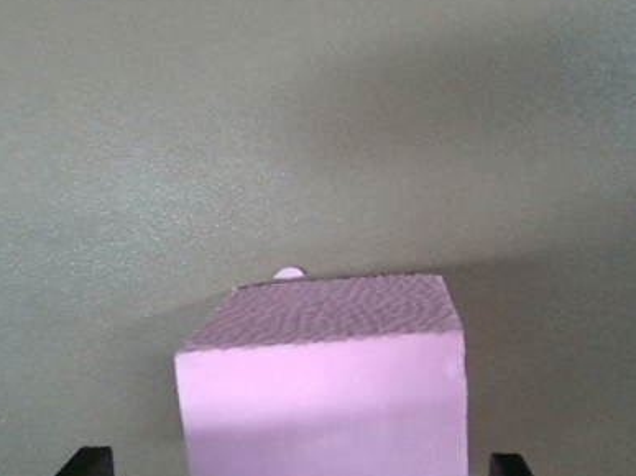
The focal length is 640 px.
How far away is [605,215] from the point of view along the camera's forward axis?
0.180m

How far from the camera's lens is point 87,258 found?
0.195 m

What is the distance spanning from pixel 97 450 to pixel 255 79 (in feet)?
0.349

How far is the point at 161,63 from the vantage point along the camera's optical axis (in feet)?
0.609

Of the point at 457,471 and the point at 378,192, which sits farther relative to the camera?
the point at 378,192

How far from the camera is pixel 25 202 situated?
0.194 metres

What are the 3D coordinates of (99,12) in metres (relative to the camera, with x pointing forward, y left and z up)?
(0.185, 0.063, 0.065)

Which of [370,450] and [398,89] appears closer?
[370,450]

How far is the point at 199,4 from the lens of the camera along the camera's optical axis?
18.3 centimetres

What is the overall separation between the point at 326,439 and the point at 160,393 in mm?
84

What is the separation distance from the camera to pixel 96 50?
0.187 meters

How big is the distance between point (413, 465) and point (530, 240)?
0.081m

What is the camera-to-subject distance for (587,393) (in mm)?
186

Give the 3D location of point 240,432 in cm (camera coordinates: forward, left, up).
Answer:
(13.4, 1.6, -4.1)

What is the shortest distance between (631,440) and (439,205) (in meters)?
0.092

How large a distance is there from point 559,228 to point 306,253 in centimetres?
7.4

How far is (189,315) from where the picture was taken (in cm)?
19.4

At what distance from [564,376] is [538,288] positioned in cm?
2.8

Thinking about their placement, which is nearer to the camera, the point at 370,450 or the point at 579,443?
the point at 370,450

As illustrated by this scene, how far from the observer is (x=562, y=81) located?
0.176 meters

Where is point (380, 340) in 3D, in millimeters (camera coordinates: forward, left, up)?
(129, -13, -21)
